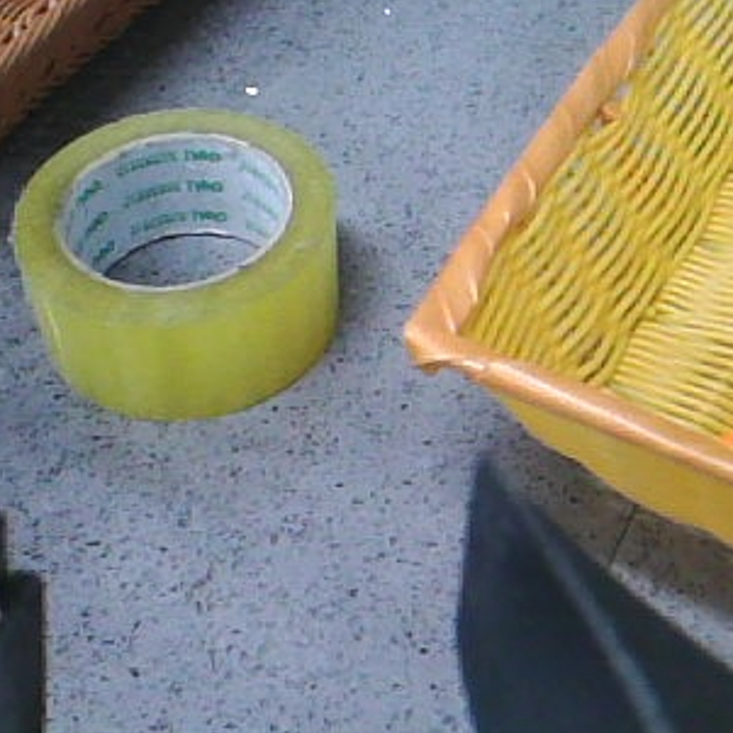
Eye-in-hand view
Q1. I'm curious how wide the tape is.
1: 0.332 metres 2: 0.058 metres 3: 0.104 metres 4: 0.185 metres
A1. 3: 0.104 metres

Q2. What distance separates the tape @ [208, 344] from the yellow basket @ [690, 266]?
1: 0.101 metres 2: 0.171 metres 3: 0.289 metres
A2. 2: 0.171 metres

